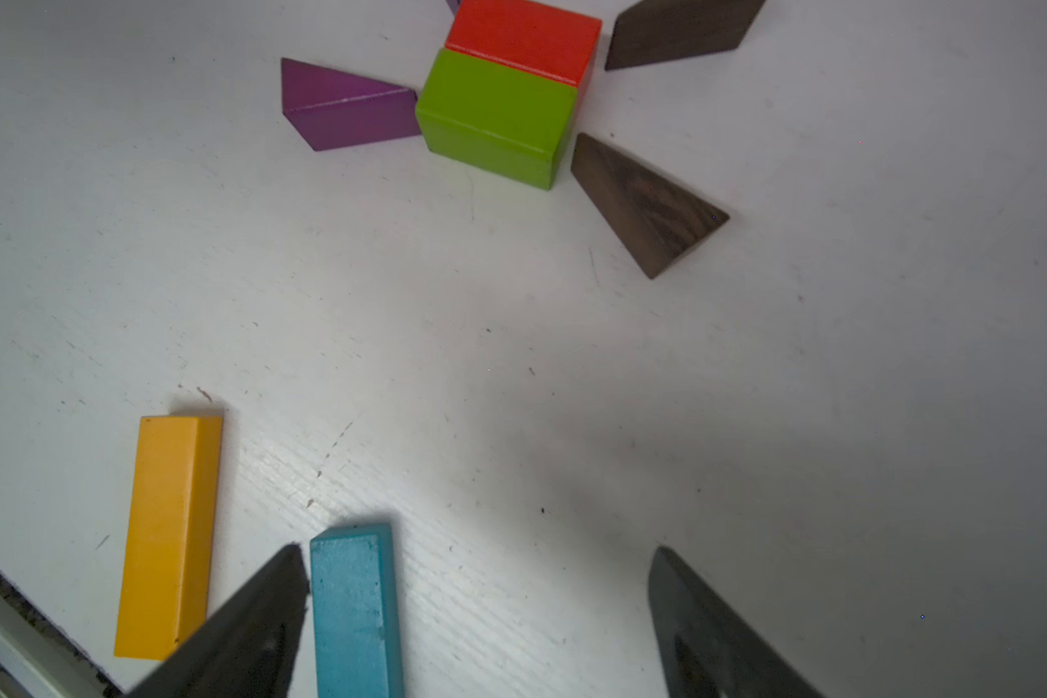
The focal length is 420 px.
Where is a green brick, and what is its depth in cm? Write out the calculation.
Pixel: (491, 113)
Endpoints: (422, 92), (566, 140)
Size in pixels = √((566 - 422)² + (140 - 92)²) = 152 px
Real size ≈ 6.2 cm
Distance = focal length × real size / size in pixels = 420 × 6.2 / 152 = 17.1 cm
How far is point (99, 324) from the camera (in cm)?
21.0
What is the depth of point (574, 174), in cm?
19.0
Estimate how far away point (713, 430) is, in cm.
17.0
